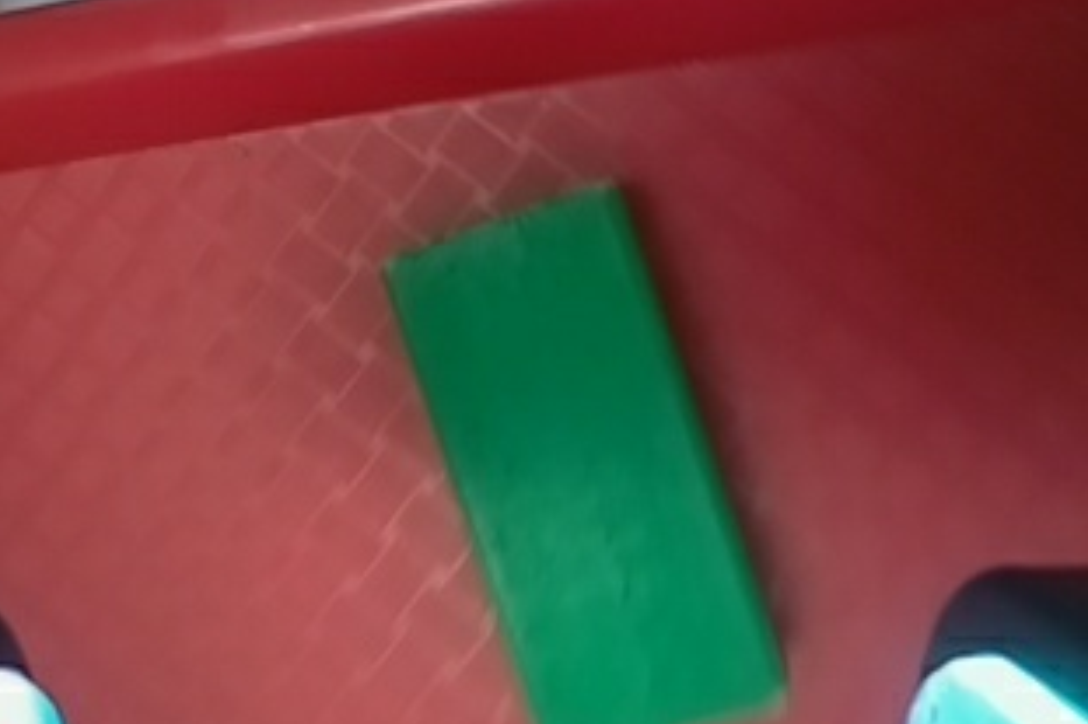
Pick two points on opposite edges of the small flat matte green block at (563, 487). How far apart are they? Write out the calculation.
Actual span: about 3.0 cm
Edge pixels: (466, 520), (705, 441)
Apparent span = sqrt((705 - 466)^2 + (520 - 441)^2) = 252 px
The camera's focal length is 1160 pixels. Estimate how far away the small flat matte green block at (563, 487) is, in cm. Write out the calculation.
Depth = focal length * actual span / apparent span = 1160 * 3.0 / 252 = 13.8 cm
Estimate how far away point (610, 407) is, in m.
0.137
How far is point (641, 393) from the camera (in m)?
0.136
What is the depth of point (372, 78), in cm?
14.8
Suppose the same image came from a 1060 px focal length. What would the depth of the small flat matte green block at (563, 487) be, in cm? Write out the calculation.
Depth = focal length * actual span / apparent span = 1060 * 3.0 / 252 = 12.6 cm
